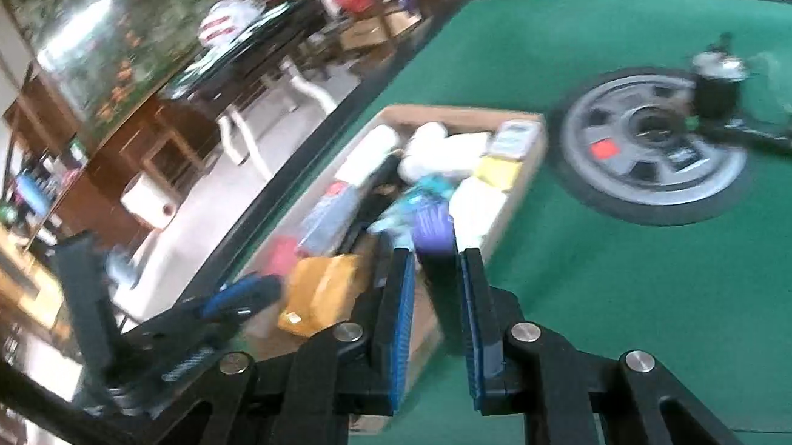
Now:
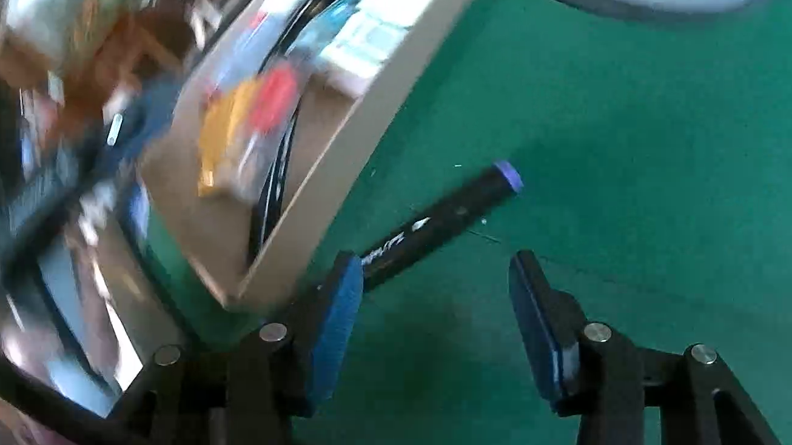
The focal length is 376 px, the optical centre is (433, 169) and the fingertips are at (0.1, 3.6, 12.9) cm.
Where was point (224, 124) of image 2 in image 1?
[314, 282]
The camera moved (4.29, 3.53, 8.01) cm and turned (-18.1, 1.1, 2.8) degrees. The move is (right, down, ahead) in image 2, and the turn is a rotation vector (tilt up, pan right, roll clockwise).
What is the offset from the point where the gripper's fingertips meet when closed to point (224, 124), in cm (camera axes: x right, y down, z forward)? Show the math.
Same point in image 1: (314, 282)
Lens distortion: too large to triangulate
Depth by eye ≈ 21.9 cm
Right of the camera ≈ -13.8 cm
Down from the camera ≈ -3.0 cm
From the fingertips = (right, down, depth) - fingertips = (-13.8, -3.0, 21.9) - (0.1, 3.6, 12.9) = (-13.9, -6.6, 9.0) cm
Would the fingertips close on that exact spot? no
